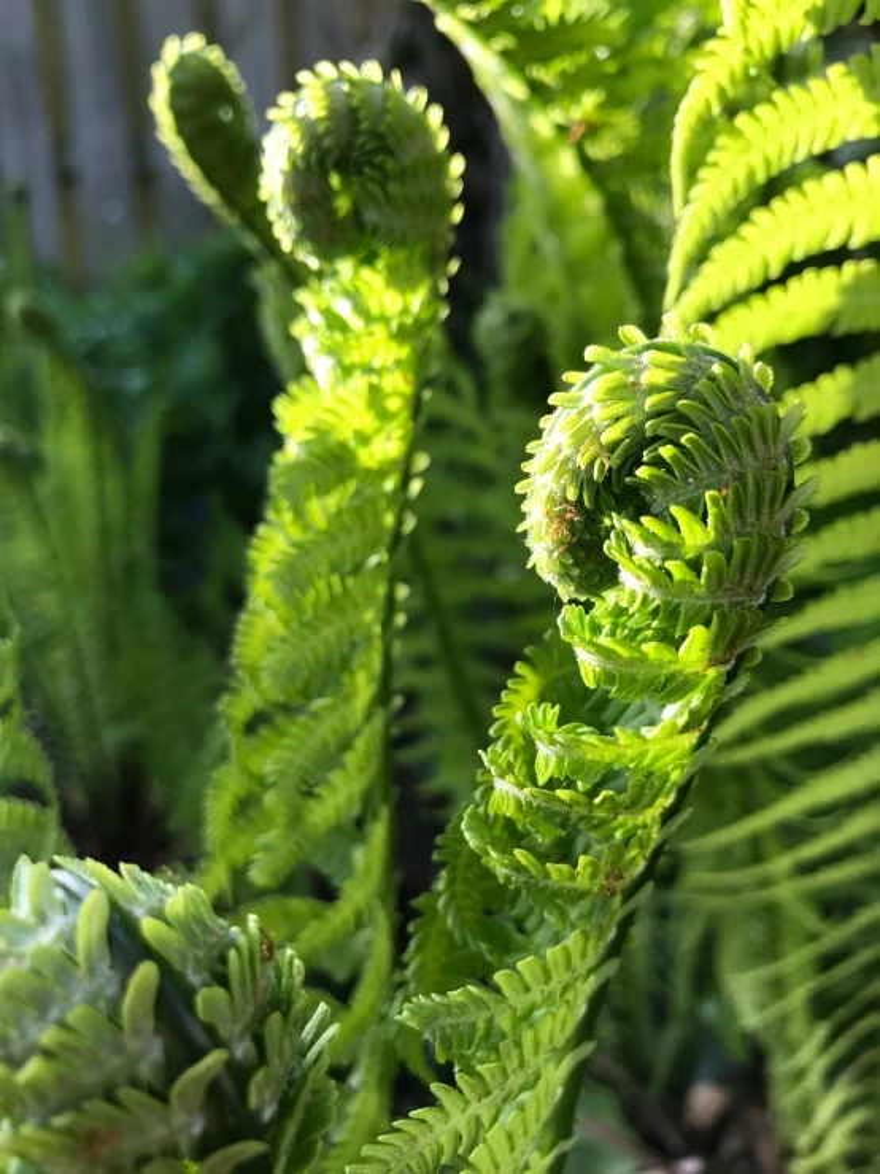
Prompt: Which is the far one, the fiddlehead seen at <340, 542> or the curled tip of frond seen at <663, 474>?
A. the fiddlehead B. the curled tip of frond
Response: A. the fiddlehead

